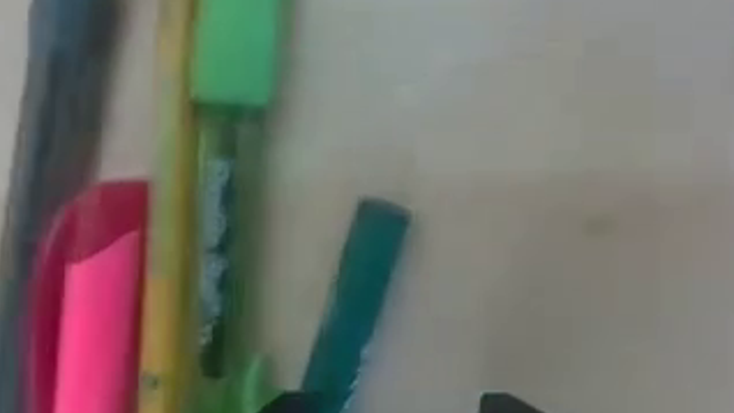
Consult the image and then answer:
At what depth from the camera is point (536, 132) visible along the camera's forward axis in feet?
0.363

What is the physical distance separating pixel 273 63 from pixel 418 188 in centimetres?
2.8

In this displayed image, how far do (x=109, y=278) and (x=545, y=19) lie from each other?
0.075 m

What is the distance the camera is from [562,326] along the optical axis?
4.45 inches

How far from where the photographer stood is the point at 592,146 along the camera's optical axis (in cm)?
11.0

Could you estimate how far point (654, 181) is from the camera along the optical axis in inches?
4.28

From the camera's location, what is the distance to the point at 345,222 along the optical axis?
11.7 cm

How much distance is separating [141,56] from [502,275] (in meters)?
0.065

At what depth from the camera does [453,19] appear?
4.37 inches

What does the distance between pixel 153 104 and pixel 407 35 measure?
0.135 ft

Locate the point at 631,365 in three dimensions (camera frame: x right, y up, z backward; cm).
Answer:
(3.9, -2.4, -11.2)

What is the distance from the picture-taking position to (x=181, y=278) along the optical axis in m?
0.117

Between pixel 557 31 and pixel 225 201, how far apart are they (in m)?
0.054

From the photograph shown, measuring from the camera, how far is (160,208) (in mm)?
117

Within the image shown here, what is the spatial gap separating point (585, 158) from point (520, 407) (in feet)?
0.120

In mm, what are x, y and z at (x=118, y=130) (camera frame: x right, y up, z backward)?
(-40, 12, -121)

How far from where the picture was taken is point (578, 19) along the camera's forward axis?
10.8cm

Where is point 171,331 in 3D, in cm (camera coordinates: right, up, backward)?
(-3.1, -2.0, -11.6)
